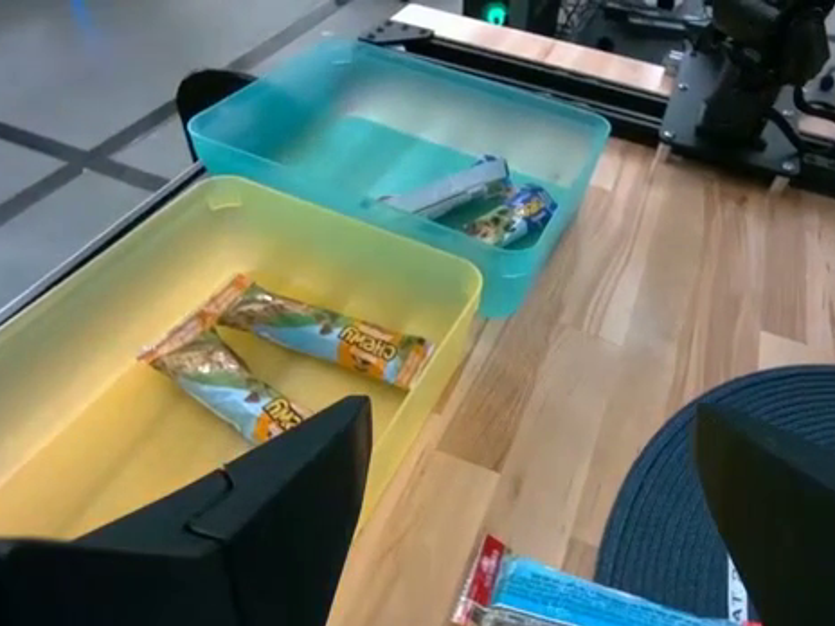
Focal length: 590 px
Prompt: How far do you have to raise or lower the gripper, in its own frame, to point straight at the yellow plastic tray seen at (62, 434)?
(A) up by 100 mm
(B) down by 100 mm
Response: B

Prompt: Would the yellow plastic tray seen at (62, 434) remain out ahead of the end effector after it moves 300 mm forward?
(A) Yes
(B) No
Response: B

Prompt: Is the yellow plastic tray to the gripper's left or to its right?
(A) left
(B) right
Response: A

